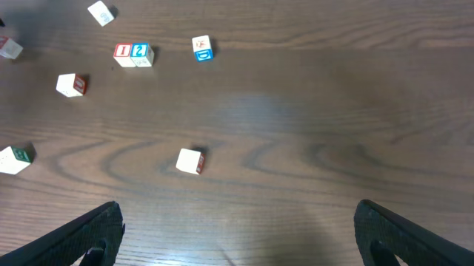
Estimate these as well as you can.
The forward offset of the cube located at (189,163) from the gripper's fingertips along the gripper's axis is twenty-three centimetres.
